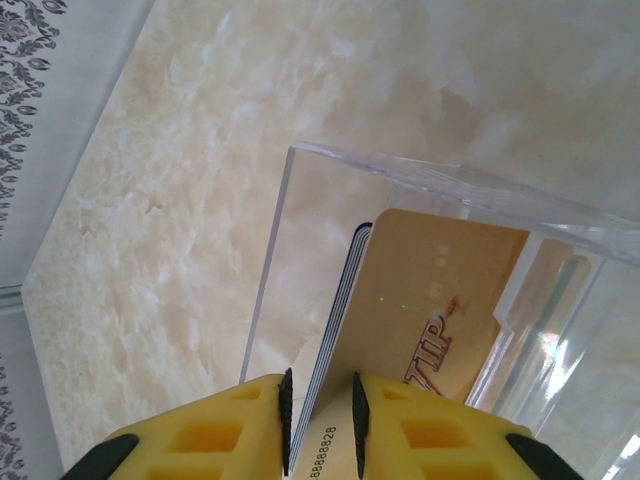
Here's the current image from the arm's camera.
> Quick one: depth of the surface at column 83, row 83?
~13.9 inches
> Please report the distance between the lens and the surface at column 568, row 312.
~5.0 inches
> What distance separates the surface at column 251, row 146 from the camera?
~8.7 inches
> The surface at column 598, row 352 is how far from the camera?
~4.8 inches
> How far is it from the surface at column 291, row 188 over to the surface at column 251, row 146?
~1.6 inches
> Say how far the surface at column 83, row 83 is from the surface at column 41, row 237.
~11.6 inches
